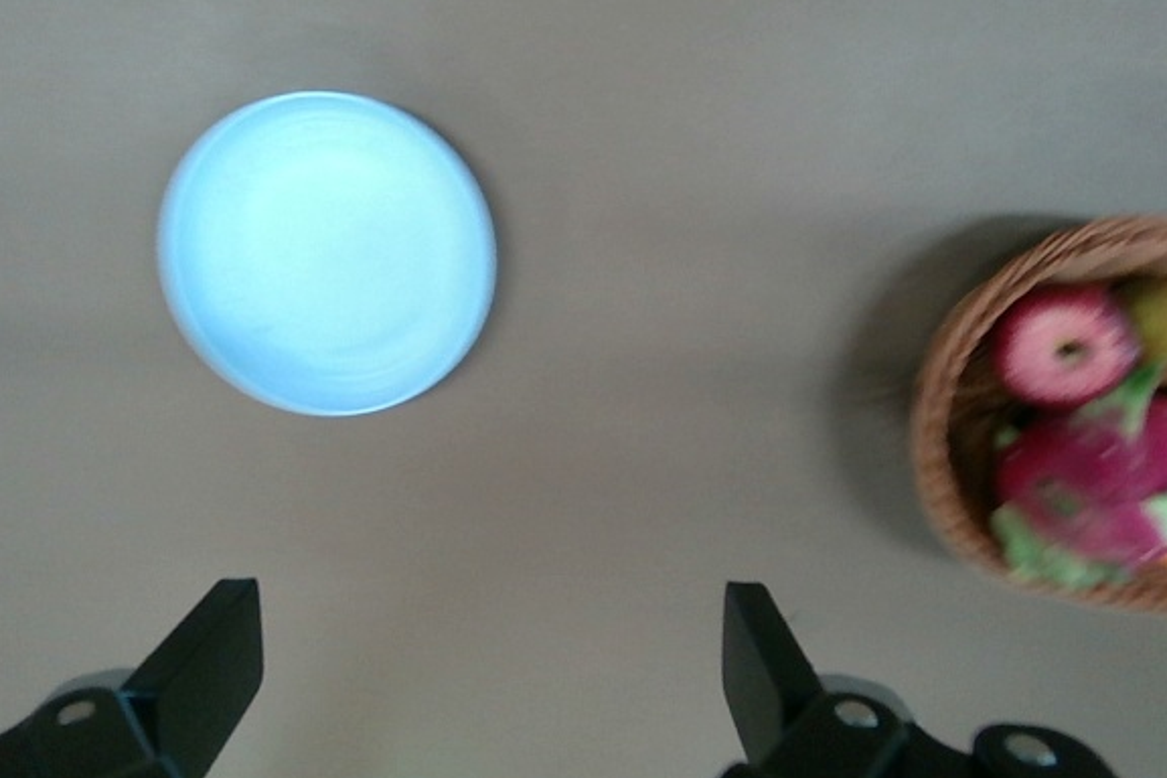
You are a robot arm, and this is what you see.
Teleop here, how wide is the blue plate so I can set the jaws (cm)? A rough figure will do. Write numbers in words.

Twenty centimetres

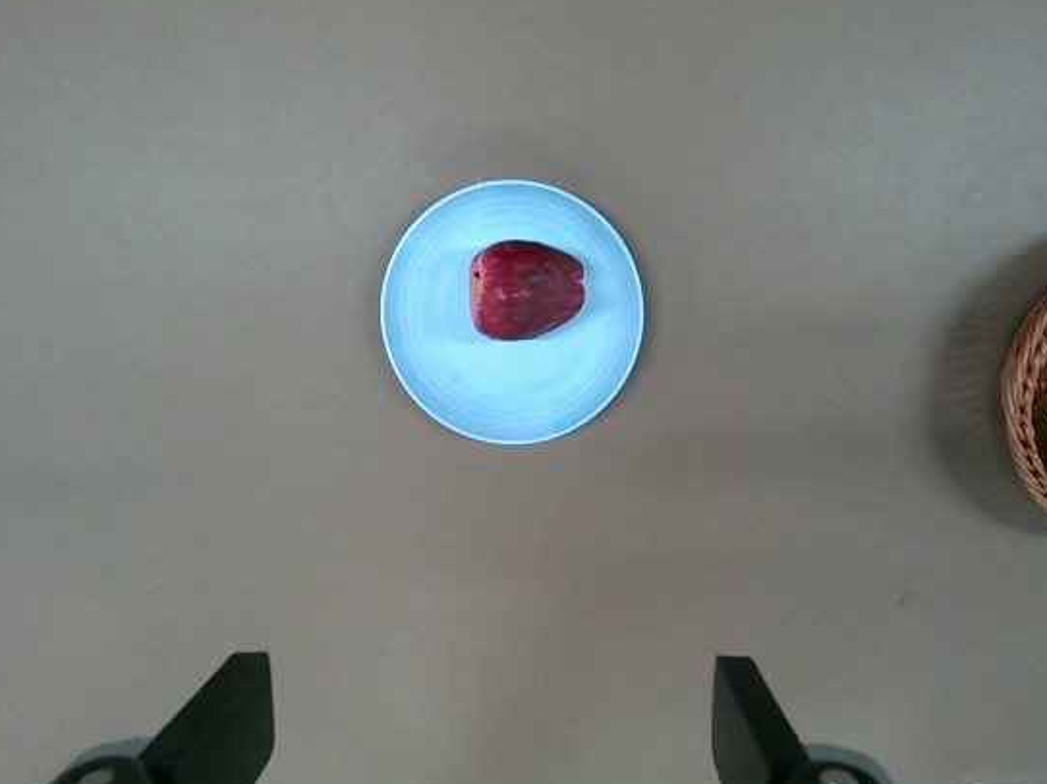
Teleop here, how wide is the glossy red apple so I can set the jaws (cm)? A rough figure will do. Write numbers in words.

Eight centimetres

